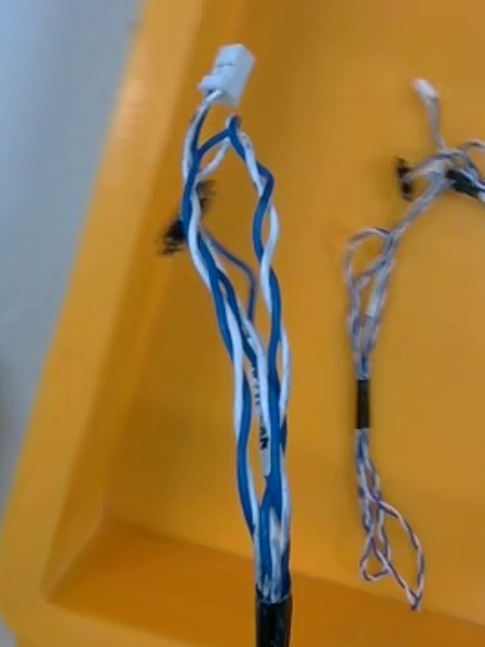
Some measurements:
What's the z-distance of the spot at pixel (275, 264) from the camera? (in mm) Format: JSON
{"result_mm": 272}
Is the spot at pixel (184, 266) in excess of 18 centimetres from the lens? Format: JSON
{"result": true}
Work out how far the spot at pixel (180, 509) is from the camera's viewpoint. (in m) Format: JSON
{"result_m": 0.282}
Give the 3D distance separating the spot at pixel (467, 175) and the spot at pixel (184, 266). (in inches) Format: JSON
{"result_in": 4.3}
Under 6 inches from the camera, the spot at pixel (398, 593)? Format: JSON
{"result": false}
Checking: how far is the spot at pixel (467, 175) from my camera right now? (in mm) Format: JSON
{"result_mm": 262}
